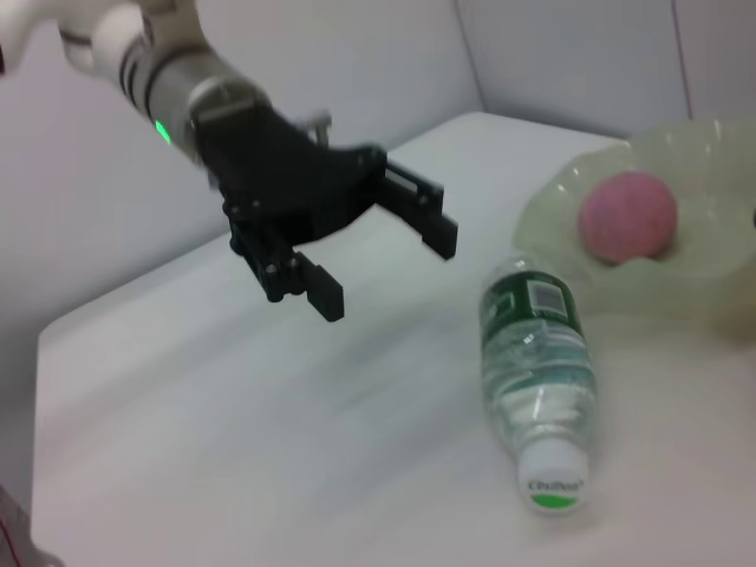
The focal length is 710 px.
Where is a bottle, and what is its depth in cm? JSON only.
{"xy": [539, 354], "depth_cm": 37.4}
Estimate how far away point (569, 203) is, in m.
0.538
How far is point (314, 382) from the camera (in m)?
0.528
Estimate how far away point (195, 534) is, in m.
0.434
